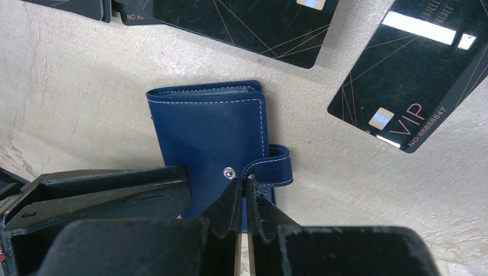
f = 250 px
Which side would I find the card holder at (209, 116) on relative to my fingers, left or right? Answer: left
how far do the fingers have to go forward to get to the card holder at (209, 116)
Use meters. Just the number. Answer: 0.027
